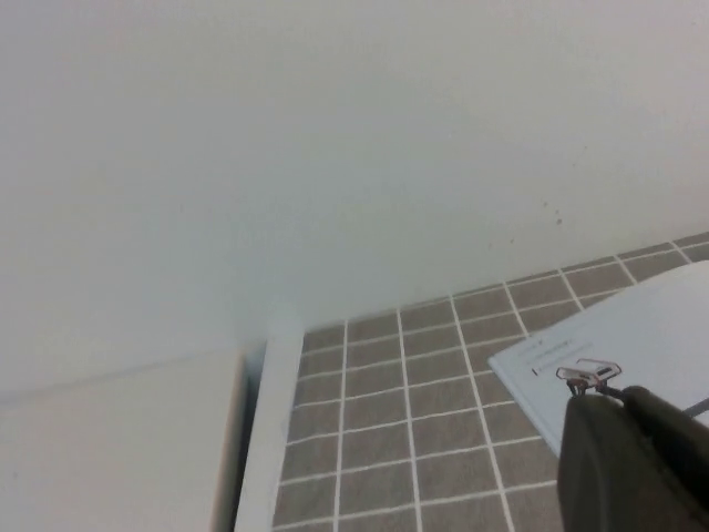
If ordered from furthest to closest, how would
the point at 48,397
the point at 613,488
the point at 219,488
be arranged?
the point at 48,397, the point at 219,488, the point at 613,488

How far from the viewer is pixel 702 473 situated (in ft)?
0.278

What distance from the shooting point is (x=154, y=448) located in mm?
544

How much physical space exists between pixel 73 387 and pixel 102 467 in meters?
0.160

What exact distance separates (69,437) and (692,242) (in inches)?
23.04

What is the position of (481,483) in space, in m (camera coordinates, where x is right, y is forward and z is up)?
(0.080, 0.412, -0.128)

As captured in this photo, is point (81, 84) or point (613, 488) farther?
point (81, 84)

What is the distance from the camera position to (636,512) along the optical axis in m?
0.075

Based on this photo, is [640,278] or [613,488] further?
[640,278]

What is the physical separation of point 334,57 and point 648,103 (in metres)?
0.261

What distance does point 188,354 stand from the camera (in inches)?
25.86

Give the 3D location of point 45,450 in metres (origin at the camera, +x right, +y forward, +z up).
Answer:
(-0.264, 0.586, -0.152)

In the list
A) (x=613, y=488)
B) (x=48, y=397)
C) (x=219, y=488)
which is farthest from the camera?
(x=48, y=397)

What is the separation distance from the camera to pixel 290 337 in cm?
65.4

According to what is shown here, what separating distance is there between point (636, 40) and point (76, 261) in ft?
1.641

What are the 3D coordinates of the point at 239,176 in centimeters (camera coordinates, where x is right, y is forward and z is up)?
(-9.3, 56.4, 8.3)

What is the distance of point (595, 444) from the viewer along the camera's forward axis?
9.3 centimetres

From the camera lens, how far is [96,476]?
53.1cm

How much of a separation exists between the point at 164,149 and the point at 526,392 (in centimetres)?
34.1

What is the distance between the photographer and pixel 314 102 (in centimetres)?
53.4

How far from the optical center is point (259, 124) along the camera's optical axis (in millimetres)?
542

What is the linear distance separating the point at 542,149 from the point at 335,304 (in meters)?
0.232

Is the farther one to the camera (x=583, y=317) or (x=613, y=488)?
(x=583, y=317)
